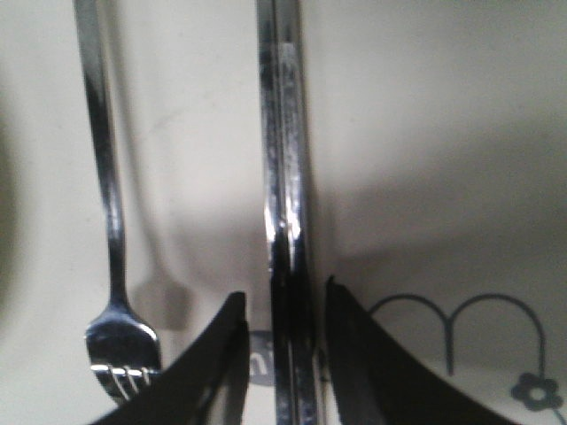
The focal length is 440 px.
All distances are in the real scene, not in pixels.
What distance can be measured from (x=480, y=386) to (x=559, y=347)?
22 millimetres

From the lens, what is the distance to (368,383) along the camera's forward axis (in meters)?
0.071

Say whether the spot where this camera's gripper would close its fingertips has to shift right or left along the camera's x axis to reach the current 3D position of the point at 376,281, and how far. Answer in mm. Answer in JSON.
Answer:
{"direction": "right", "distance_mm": 23}

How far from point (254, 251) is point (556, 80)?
86 mm

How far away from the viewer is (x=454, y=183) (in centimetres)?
10.9

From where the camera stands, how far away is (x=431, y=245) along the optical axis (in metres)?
0.114

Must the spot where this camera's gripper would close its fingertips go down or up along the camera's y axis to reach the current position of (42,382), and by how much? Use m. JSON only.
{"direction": "down", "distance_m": 0.031}

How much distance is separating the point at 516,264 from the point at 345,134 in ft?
0.176

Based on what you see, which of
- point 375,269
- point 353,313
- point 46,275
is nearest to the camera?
point 353,313

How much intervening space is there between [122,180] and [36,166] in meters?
0.028

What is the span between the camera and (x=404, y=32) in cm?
10.5

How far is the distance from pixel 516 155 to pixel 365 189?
36 millimetres

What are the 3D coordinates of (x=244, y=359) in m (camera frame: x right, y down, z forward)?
(-0.008, 0.035, 0.098)

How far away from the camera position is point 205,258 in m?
0.130

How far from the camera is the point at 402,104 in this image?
109 millimetres

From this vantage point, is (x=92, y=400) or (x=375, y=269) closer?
(x=375, y=269)

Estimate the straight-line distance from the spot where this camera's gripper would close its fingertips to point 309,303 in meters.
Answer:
0.008

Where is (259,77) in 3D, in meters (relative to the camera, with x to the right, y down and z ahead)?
(-0.006, -0.033, 0.115)

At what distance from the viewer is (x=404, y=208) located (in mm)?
114

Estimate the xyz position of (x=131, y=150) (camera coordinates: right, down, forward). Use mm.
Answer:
(-43, -15, 128)

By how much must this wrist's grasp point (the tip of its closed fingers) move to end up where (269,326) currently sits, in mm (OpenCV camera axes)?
(-6, 5, 13)

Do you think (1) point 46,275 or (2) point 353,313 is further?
(1) point 46,275

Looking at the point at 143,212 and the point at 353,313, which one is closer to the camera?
the point at 353,313

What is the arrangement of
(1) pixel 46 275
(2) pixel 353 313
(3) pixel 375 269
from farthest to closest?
(1) pixel 46 275 → (3) pixel 375 269 → (2) pixel 353 313

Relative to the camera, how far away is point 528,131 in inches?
4.07

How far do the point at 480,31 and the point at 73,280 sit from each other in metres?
0.136

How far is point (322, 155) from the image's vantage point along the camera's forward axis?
0.116 meters
